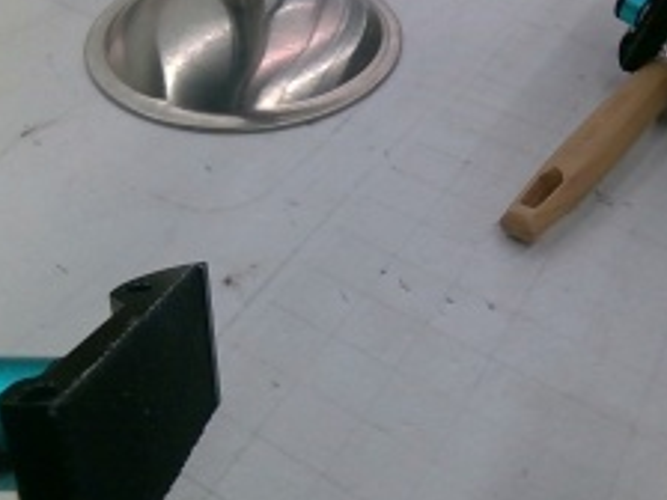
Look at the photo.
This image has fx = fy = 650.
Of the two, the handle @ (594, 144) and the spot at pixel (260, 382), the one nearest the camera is the spot at pixel (260, 382).
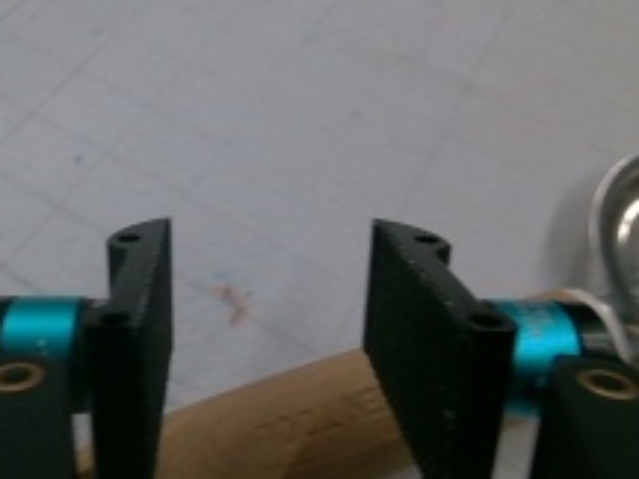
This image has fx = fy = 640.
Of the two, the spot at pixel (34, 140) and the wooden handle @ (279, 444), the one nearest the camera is the wooden handle @ (279, 444).
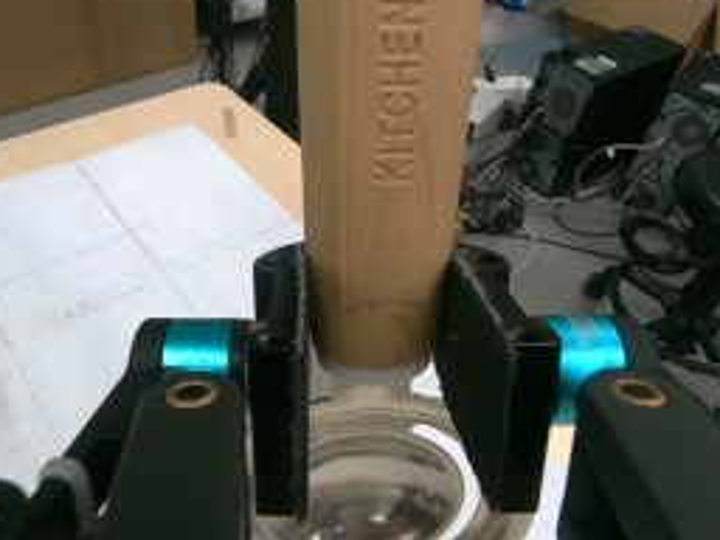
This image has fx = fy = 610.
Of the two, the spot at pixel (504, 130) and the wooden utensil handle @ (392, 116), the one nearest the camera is the wooden utensil handle @ (392, 116).
